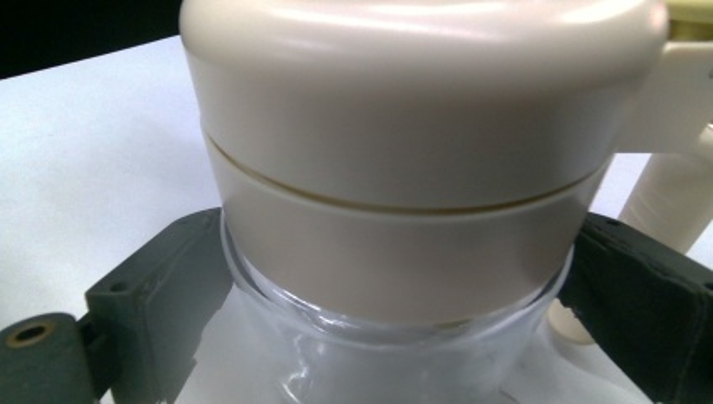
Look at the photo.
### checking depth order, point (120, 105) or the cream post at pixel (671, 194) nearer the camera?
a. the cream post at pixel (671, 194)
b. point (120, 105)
a

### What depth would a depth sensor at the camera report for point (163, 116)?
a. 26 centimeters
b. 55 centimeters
a

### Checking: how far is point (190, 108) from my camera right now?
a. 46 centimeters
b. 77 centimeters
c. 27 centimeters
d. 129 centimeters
c

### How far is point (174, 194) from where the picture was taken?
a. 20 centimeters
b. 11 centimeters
a

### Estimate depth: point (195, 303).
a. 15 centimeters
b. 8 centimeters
b

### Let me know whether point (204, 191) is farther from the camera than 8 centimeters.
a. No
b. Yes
b

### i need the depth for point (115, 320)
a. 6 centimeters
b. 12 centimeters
a

